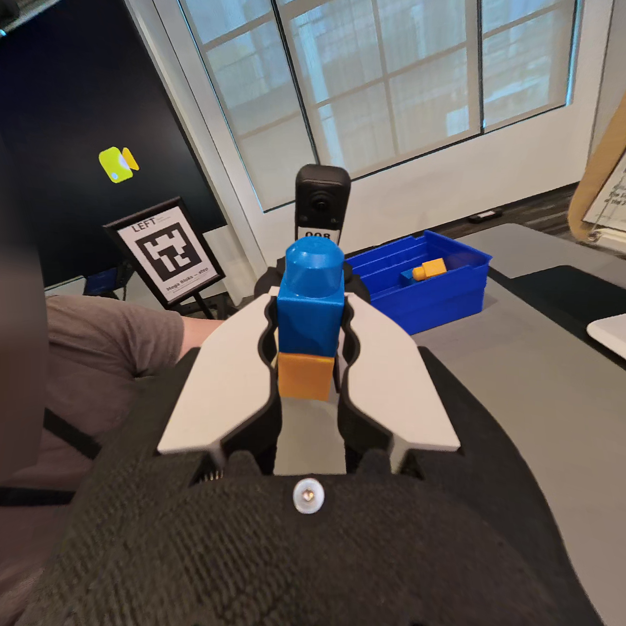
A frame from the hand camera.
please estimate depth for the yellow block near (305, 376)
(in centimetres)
15.0 cm
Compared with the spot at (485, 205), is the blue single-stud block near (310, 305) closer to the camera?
yes
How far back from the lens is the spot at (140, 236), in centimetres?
83.5 cm
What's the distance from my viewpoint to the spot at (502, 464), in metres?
0.059 m
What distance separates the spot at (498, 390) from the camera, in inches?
12.8 in
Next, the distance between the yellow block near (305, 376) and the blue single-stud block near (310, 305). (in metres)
0.051 m
